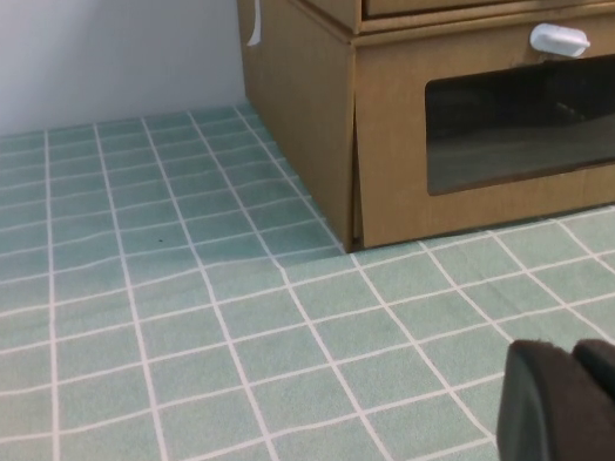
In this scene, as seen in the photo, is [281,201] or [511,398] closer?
[511,398]

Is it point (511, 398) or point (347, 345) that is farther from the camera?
point (347, 345)

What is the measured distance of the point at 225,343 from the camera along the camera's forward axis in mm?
408

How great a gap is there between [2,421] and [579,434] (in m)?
0.338

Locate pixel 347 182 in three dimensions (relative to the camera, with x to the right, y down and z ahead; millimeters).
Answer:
(26, -31, 463)

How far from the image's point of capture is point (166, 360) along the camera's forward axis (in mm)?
396

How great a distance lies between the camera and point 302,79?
0.531m

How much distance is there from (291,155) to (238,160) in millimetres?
58

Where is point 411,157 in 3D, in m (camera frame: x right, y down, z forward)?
(0.066, -0.046, 0.457)

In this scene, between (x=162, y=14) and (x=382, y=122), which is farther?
(x=162, y=14)

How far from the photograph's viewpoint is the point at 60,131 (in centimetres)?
71.6

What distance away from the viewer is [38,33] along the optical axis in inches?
26.80

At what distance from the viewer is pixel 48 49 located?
0.690 metres

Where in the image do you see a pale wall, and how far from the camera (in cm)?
(71,36), 69.1 cm

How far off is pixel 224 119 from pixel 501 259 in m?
0.357

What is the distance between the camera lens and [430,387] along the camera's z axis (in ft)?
1.216

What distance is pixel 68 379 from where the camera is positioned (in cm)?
38.6

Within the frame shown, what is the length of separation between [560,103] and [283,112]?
0.225m
